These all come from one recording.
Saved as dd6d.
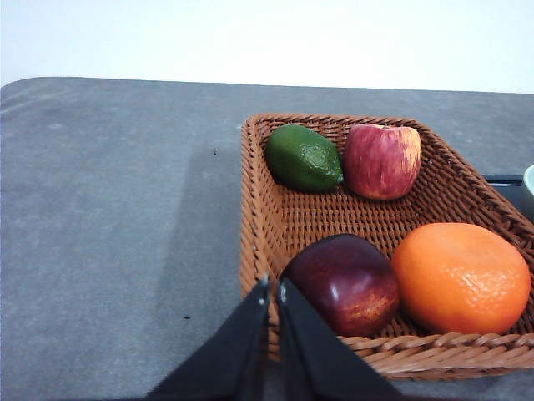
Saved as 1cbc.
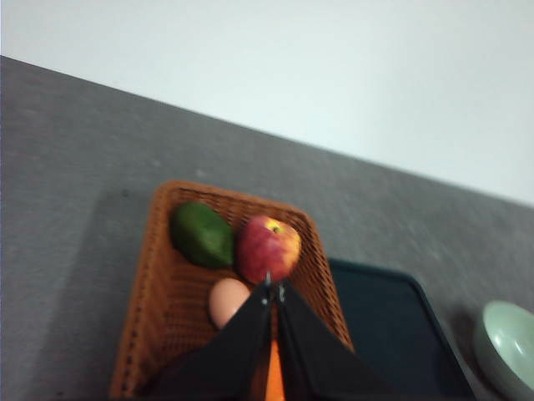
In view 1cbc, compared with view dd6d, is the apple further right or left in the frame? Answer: left
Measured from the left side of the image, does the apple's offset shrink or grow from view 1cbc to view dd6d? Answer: grow
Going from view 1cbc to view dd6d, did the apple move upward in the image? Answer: yes
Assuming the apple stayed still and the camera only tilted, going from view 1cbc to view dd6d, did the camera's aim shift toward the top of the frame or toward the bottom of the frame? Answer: toward the bottom of the frame
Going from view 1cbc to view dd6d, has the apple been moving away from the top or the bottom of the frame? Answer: the bottom
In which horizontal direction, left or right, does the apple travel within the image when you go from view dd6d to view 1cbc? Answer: left
